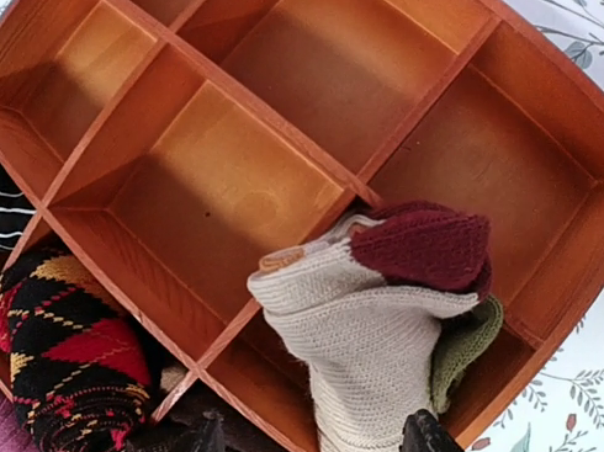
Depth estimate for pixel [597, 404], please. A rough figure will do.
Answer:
Pixel [597, 404] lies at roughly 0.17 meters from the camera.
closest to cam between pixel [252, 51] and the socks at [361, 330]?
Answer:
Of the two, pixel [252, 51] and the socks at [361, 330], the one nearest the camera is the socks at [361, 330].
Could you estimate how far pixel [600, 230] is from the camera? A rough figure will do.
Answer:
The camera is separated from pixel [600, 230] by 0.13 meters.
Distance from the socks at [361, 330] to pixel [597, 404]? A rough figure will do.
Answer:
The socks at [361, 330] lies at a distance from pixel [597, 404] of about 0.16 meters.
